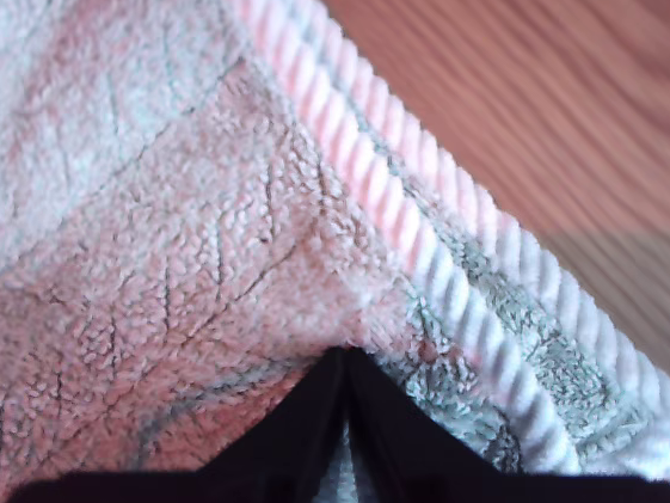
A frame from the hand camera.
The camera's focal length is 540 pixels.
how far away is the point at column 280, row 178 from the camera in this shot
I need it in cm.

about 13 cm

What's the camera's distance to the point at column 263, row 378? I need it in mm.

about 127 mm

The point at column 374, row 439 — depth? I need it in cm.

about 9 cm

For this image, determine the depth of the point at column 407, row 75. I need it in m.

about 0.13 m

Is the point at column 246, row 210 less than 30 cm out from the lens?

yes

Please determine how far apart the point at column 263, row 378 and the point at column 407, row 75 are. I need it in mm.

about 78 mm

